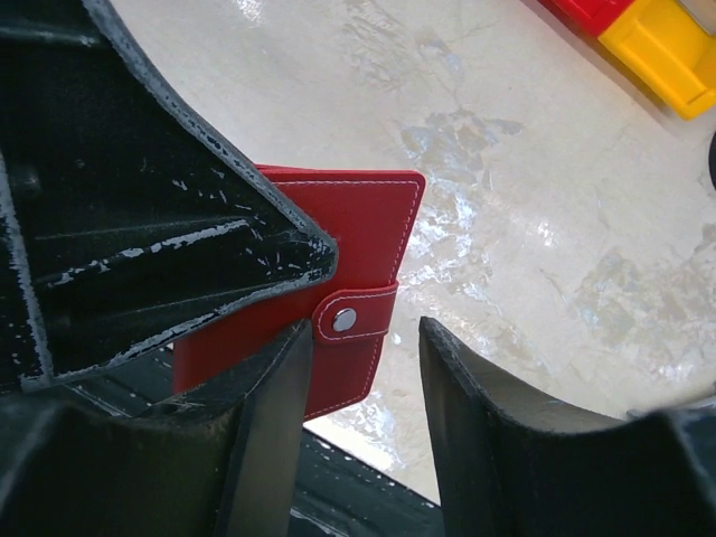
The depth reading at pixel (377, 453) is 392 mm.
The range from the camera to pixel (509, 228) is 408 mm.
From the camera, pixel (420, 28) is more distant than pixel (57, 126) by 315 mm.
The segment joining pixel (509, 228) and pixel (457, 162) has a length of 78 mm.
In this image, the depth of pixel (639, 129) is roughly 428 mm.
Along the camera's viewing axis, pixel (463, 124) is 398 mm out.
